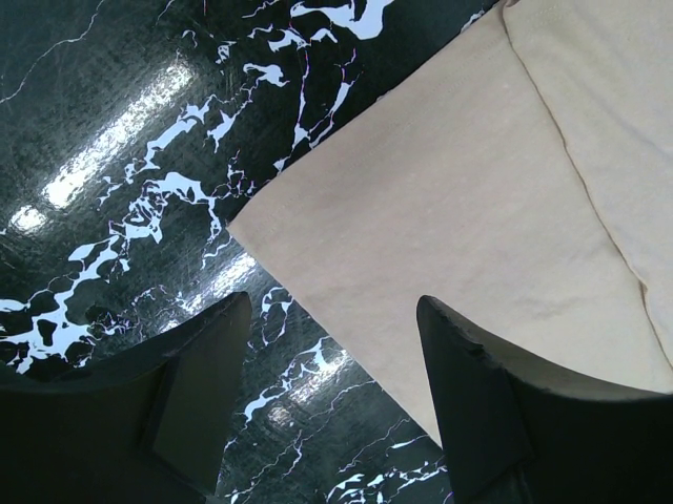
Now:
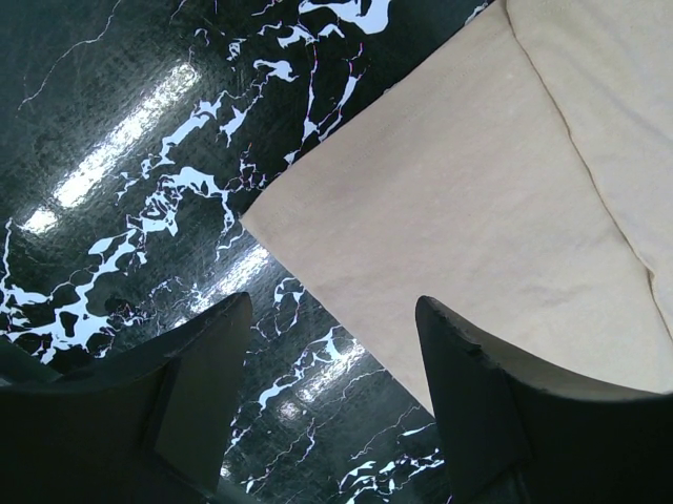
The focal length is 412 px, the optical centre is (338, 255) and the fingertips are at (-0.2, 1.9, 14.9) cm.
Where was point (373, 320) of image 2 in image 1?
[363, 331]
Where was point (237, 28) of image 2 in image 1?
[226, 31]
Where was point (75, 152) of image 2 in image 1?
[55, 155]
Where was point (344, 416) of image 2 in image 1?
[332, 428]
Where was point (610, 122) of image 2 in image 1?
[606, 134]
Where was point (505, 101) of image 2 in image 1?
[500, 110]
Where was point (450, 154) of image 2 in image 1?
[444, 164]
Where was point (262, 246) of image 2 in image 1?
[250, 255]
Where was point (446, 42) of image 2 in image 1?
[441, 49]
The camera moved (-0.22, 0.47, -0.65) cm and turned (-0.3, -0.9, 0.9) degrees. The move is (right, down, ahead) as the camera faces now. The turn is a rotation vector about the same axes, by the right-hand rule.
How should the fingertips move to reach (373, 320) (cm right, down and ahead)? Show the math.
In image 1: (363, 331)
Lens distortion: small
Without the rotation = (363, 331) rotated by (0.3, 0.9, -0.9) degrees = (371, 328)
Shift in y = 328 − 320 = 8 px, too small to triangulate
Depth by eye ≈ 28.4 cm
Right of the camera = (x − centre x) × depth ÷ focal length = (373 − 338) × 28.4 ÷ 412 = 2.4 cm
Down from the camera = (y − centre y) × depth ÷ focal length = (320 − 255) × 28.4 ÷ 412 = 4.5 cm
Offset = (right, down, depth) − fingertips = (2.4, 4.5, 28.4) − (-0.2, 1.9, 14.9) = (2.6, 2.6, 13.5) cm
If I closed now, would that point be between the fingertips? no
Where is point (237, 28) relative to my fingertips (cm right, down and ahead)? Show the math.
In image 1: (226, 31)
Lens distortion: small
Without the rotation = (226, 31) rotated by (0.3, 0.9, -0.9) degrees = (229, 31)
Shift in x = 229 − 237 = -8 px, too small to triangulate
Depth by eye ≈ 21.4 cm
Right of the camera ≈ -5.3 cm
Down from the camera ≈ -12.0 cm
Offset = (right, down, depth) − fingertips = (-5.3, -12.0, 21.4) − (-0.2, 1.9, 14.9) = (-5.1, -13.9, 6.5) cm
If I closed now, would that point be between the fingertips? no
